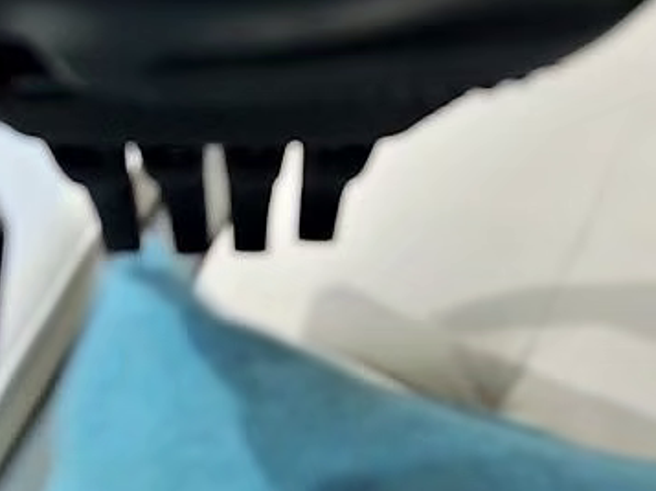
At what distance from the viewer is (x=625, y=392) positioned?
369mm

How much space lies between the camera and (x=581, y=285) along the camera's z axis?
1.330ft

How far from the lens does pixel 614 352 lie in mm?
381

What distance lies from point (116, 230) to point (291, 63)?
8.2 centimetres

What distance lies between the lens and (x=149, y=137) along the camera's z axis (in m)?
0.076

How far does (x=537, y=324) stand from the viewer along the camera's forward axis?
0.401 m

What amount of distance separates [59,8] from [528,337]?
39.3 cm

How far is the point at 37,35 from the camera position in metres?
0.051

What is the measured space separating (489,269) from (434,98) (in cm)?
37.6

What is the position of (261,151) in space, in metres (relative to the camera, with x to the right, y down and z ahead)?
(-0.013, -0.019, 0.110)

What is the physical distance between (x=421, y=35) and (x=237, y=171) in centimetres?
6.3

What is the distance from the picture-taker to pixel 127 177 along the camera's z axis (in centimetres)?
11.4

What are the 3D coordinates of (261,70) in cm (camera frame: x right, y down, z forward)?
(-0.7, -1.9, 6.0)

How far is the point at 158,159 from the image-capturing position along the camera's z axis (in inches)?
4.33

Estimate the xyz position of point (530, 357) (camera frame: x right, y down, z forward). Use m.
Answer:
(0.132, 0.075, 0.393)

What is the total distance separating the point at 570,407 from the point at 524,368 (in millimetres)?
34

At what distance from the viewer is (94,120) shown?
69mm
